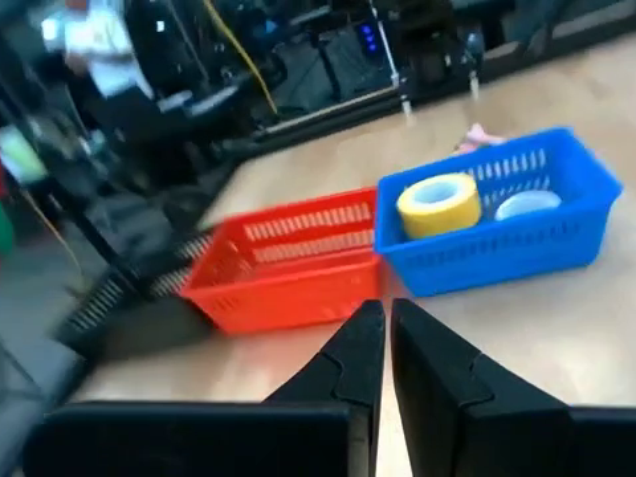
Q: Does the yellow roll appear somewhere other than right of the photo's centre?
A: no
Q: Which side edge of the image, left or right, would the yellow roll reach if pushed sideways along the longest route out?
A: left
